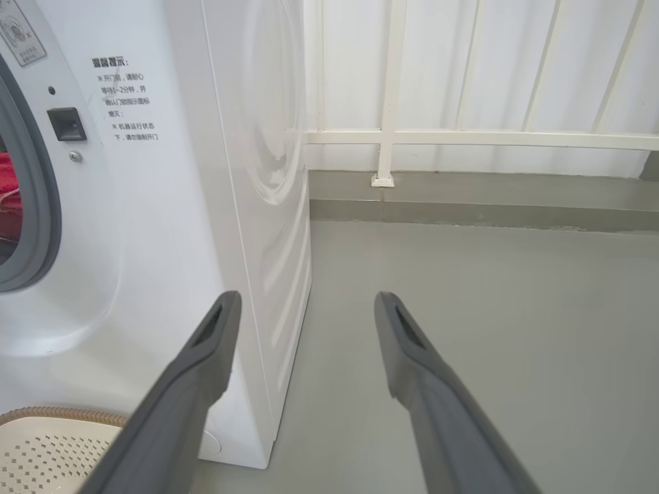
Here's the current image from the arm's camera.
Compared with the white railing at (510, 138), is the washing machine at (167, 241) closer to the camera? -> yes
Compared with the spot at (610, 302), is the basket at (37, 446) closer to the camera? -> yes
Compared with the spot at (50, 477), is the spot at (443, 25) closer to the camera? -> no
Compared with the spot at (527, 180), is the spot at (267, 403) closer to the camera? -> yes
